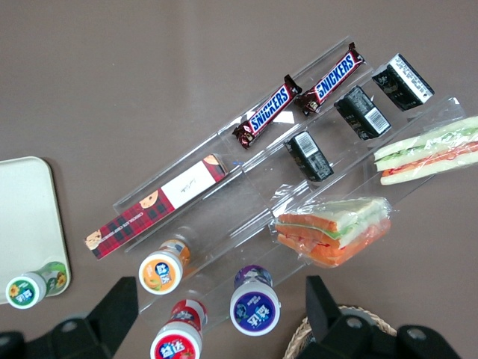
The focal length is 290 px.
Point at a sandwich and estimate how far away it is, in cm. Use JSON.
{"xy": [449, 147], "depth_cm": 31.8}
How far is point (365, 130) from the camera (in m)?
0.41
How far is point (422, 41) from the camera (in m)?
0.52
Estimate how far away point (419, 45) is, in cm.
52.2
